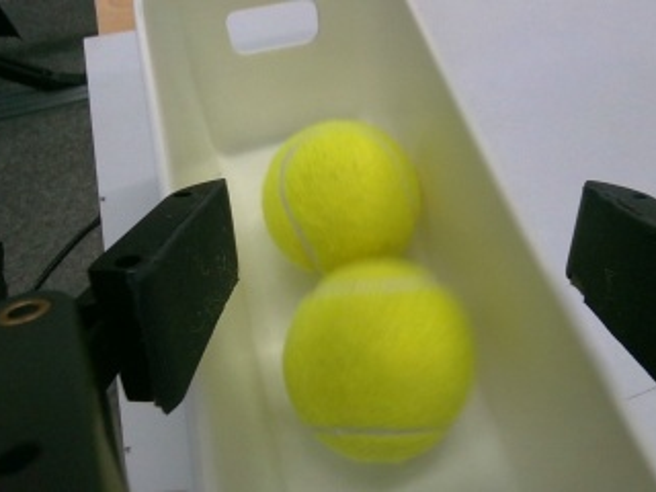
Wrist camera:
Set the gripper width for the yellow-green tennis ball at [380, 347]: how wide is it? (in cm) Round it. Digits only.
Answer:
6
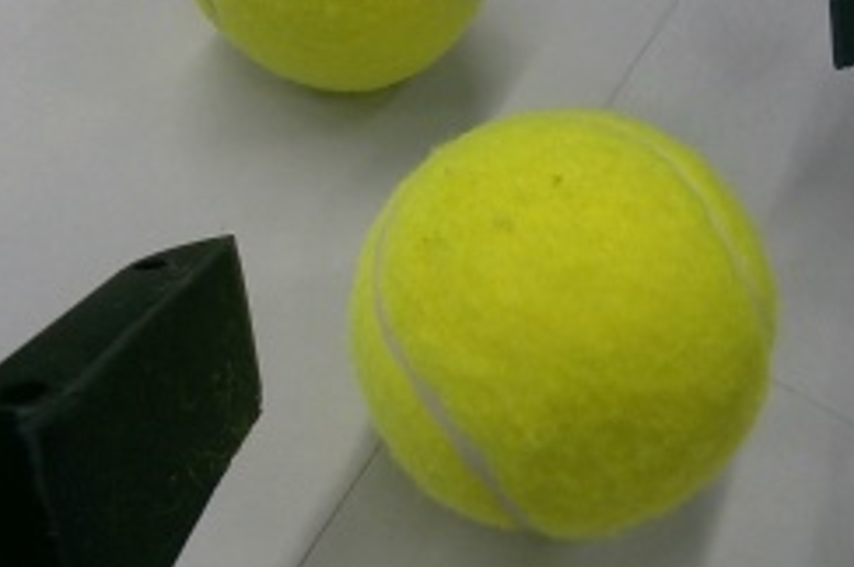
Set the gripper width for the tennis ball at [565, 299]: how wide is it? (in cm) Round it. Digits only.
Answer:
6
